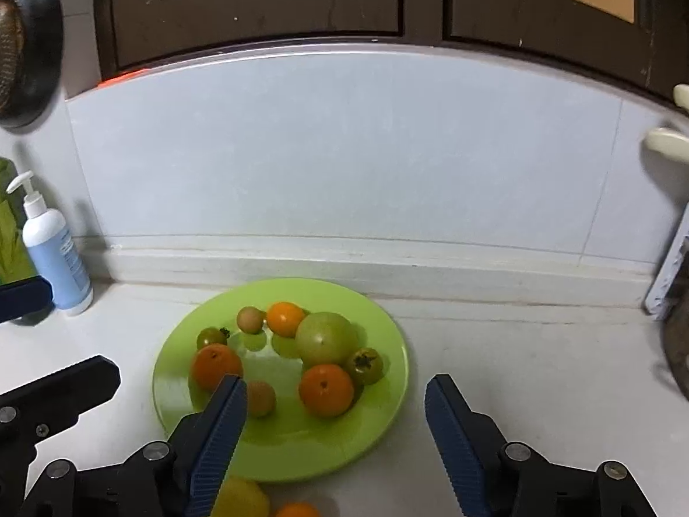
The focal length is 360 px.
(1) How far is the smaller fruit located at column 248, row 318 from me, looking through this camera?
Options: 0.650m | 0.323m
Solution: 0.323m
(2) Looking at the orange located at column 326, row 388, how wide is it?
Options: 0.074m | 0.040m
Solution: 0.040m
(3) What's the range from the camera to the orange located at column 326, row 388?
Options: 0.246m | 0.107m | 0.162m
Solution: 0.246m
